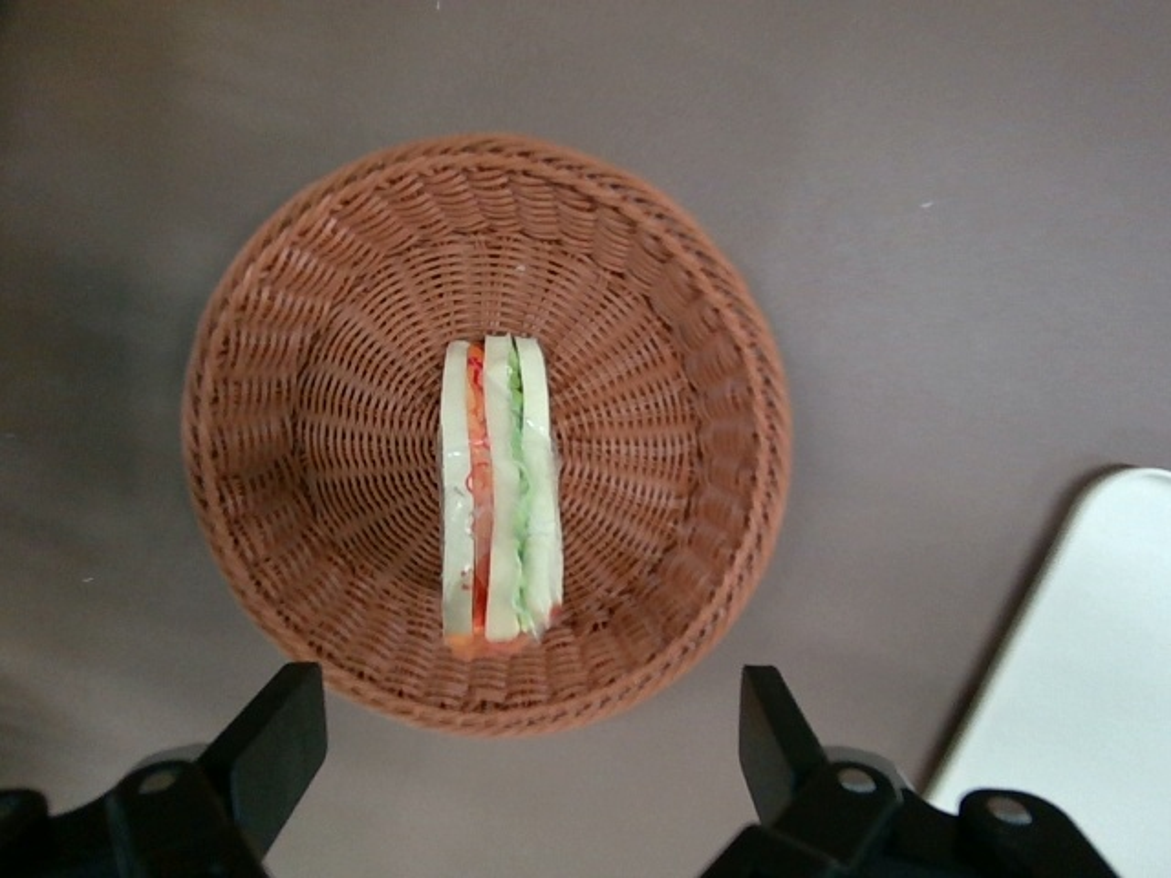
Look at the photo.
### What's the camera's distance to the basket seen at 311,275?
I'd say 13.7 inches.

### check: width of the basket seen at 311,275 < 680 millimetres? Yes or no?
yes

